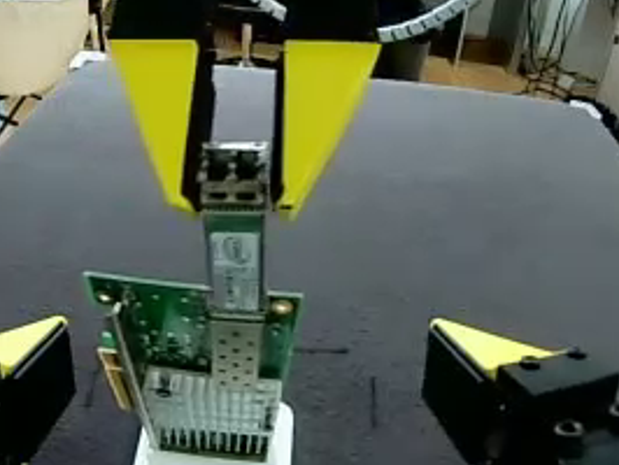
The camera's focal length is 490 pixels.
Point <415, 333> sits 314 millimeters from the camera.
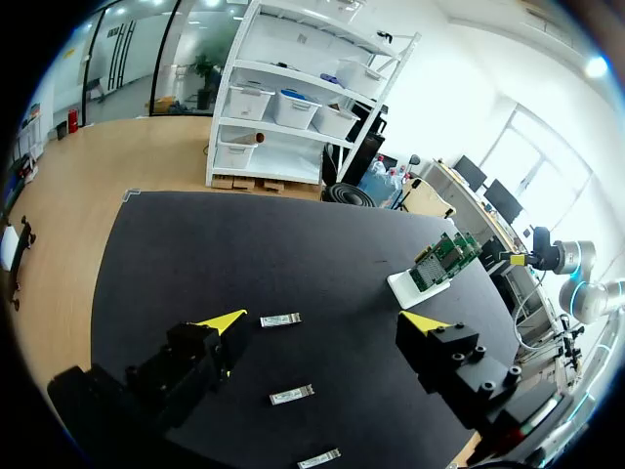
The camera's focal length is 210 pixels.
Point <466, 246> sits 356 millimeters from the camera.
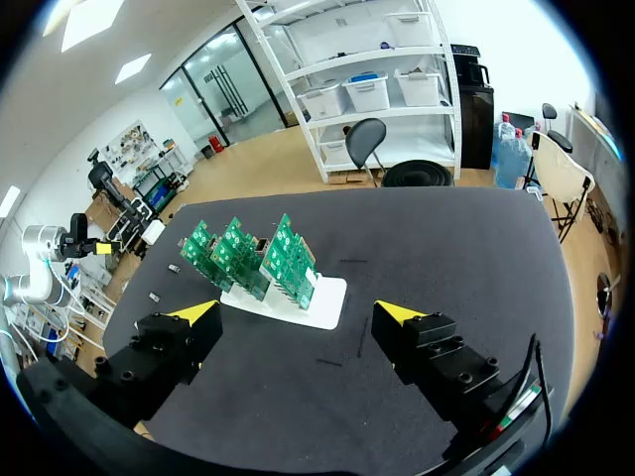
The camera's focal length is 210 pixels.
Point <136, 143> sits 2723 millimeters from the camera.
